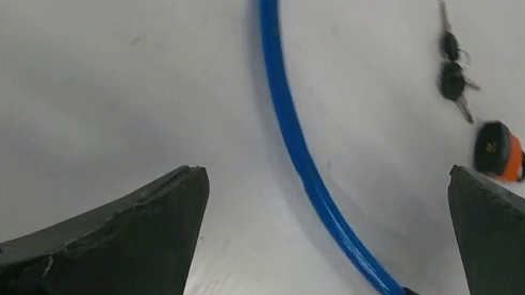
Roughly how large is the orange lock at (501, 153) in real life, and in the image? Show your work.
Actual size ≈ 4.7 cm
Opposite edges: (501, 123), (501, 179)
Size in the image = 179 - 123 = 56 px
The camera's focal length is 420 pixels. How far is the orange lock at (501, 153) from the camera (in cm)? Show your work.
Depth = focal length * actual size / size in the image = 420 * 4.7 / 56 = 35.2 cm
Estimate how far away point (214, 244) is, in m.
0.220
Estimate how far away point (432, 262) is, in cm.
31.5
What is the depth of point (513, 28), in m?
0.422
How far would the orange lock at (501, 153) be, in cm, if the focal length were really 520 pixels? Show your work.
Depth = focal length * actual size / size in the image = 520 * 4.7 / 56 = 43.6 cm
